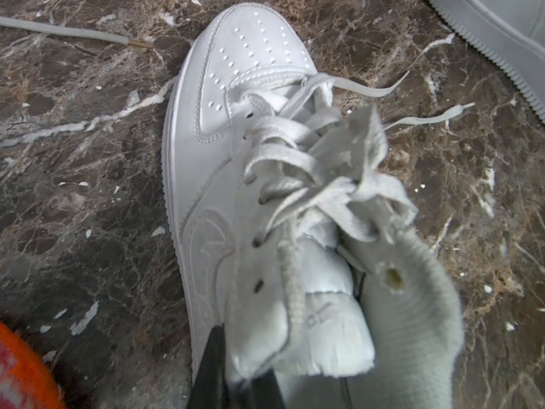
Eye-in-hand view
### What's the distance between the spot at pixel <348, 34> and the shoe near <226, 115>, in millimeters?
Estimated: 192 mm.

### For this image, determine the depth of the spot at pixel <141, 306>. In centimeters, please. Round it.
Looks like 15 cm.

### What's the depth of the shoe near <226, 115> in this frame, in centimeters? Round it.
Maybe 13 cm.

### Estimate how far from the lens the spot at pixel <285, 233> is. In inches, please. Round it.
I'd estimate 3 in.

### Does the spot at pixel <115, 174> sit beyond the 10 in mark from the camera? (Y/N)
N.

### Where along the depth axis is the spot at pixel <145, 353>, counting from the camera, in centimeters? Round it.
About 15 cm.

